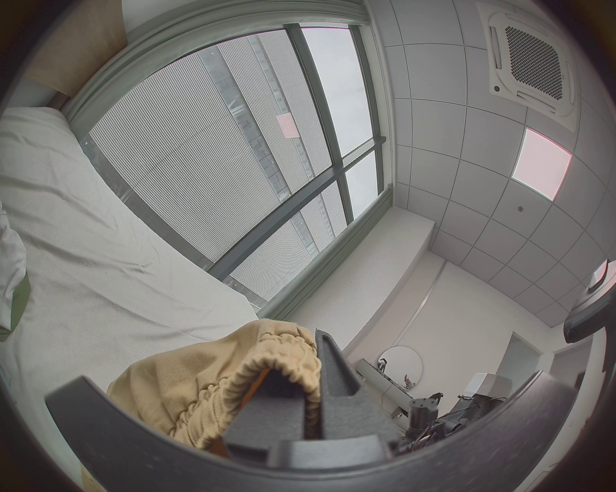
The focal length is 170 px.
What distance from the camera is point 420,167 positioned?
1.708 meters

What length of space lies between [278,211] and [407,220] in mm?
2014

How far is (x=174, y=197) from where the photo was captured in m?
0.879

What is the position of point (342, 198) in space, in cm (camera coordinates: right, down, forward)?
(41.9, -56.4, 188.9)

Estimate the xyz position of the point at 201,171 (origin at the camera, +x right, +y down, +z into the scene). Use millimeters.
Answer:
(-705, -497, 934)

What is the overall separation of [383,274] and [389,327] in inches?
34.18

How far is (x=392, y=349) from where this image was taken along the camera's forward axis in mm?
1929

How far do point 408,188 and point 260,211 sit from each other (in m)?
2.057

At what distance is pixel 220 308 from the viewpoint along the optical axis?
0.869 meters

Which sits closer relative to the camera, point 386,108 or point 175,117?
point 175,117

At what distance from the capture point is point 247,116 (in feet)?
3.103

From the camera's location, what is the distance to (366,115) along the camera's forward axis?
5.218 feet

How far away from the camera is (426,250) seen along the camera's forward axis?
2551 millimetres

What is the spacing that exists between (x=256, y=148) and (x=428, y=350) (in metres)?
3.111

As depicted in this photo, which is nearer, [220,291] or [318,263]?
[220,291]

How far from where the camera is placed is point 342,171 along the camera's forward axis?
164.3 centimetres

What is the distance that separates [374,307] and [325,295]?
2.022 feet

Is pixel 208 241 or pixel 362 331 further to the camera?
pixel 362 331

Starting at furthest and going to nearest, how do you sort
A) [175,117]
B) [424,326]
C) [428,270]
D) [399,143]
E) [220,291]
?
[428,270]
[424,326]
[399,143]
[220,291]
[175,117]

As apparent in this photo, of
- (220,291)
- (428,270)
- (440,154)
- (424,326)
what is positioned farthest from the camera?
(428,270)

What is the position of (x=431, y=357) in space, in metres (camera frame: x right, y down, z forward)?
(1.737, 1.563, 1.694)

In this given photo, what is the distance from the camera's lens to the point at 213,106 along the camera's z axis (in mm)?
773

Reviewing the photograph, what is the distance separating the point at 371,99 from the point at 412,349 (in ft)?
10.713
